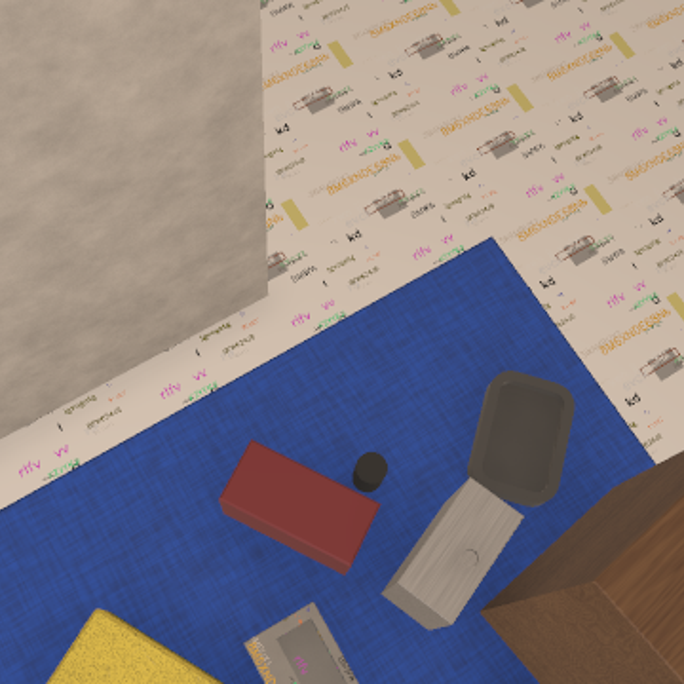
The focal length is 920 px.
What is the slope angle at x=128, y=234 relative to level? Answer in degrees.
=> 90
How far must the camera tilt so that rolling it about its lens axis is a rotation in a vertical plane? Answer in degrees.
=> 70
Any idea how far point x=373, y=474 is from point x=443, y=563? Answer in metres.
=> 0.08
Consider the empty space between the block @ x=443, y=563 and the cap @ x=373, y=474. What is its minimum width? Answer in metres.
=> 0.04
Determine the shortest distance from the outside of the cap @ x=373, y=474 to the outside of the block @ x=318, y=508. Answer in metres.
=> 0.01
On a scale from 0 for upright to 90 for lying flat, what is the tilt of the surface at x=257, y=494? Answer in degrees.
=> 90
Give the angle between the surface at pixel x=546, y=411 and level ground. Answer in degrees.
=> 0
